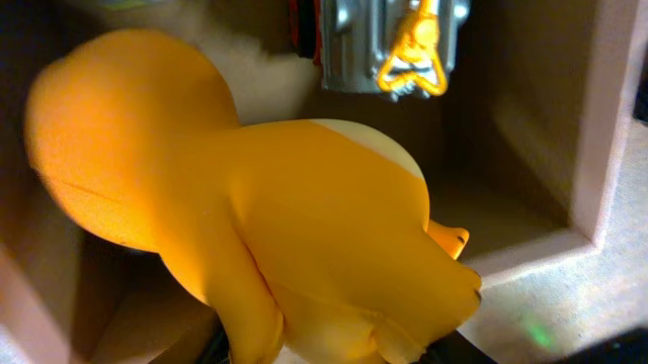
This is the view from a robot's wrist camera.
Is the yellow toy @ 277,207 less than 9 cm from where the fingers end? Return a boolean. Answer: True
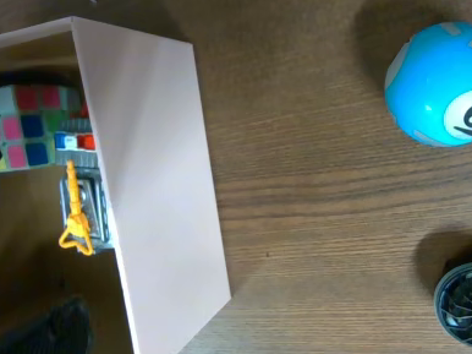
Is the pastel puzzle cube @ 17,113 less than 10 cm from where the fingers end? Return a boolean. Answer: False
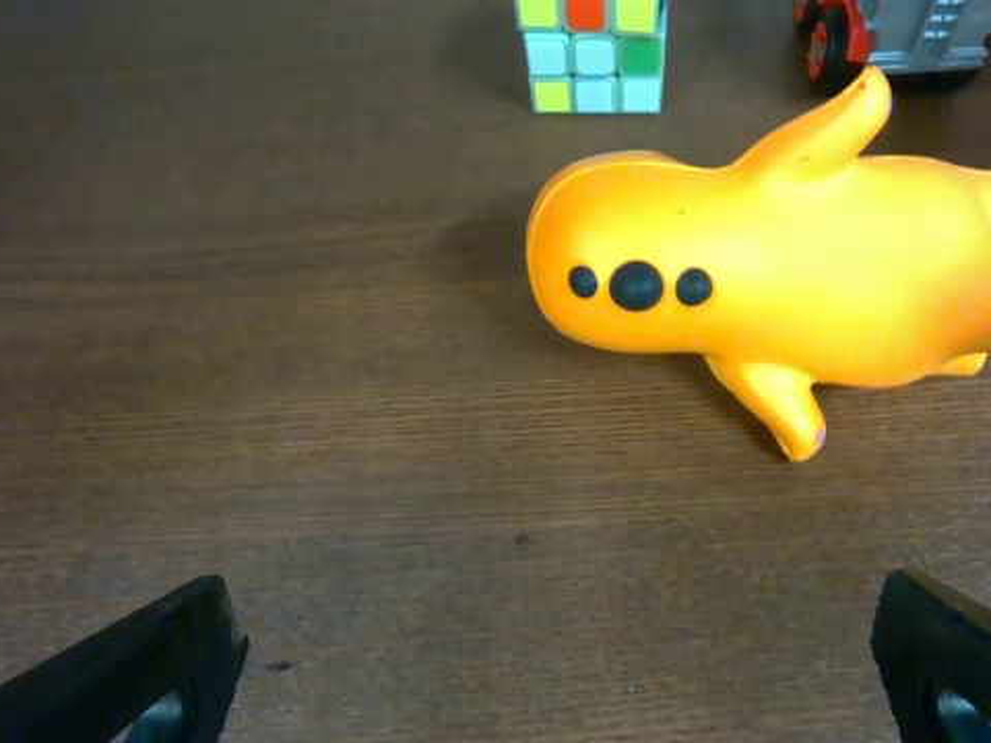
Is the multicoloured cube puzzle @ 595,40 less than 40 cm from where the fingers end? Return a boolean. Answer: True
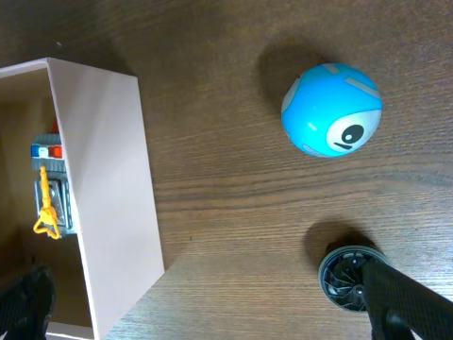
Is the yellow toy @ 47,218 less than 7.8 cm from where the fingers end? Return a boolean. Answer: False
